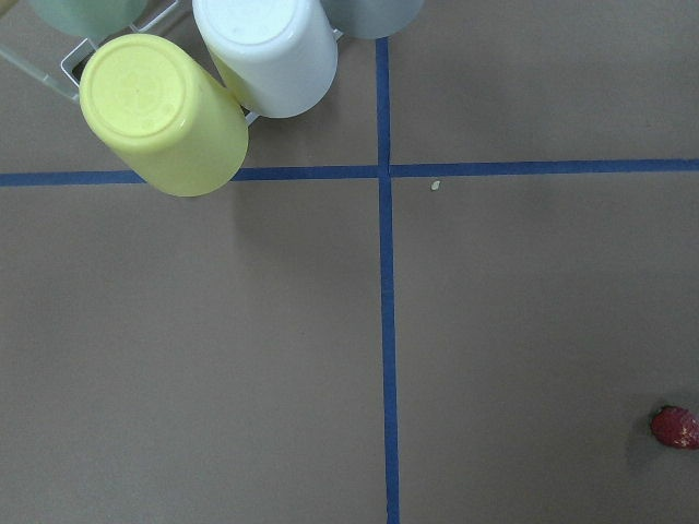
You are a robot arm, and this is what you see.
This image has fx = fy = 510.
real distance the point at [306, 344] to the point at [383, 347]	2.4 inches.
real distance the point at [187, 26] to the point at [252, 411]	11.9 inches.
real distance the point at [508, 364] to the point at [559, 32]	10.3 inches.
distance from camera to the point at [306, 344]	15.4 inches.
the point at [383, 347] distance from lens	15.4 inches.
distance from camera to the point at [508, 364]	15.4 inches.
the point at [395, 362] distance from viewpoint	15.4 inches.
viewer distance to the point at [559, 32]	15.6 inches.
